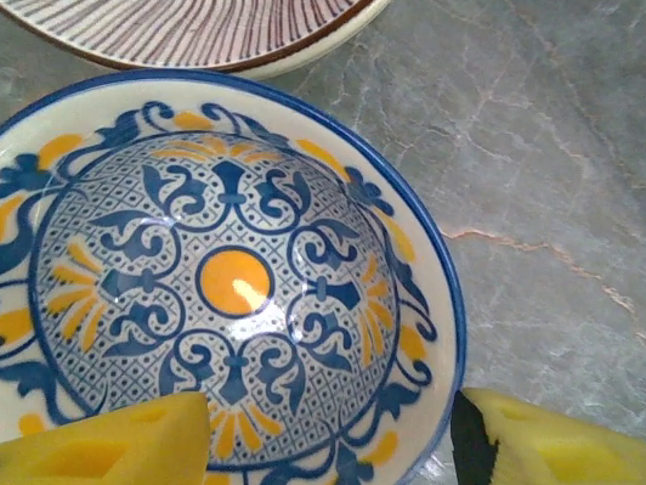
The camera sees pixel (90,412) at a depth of five inches.
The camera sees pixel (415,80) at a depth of six inches.
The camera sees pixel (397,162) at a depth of six inches.
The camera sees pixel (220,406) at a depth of six inches.
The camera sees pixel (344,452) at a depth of five inches.
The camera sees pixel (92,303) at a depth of six inches.
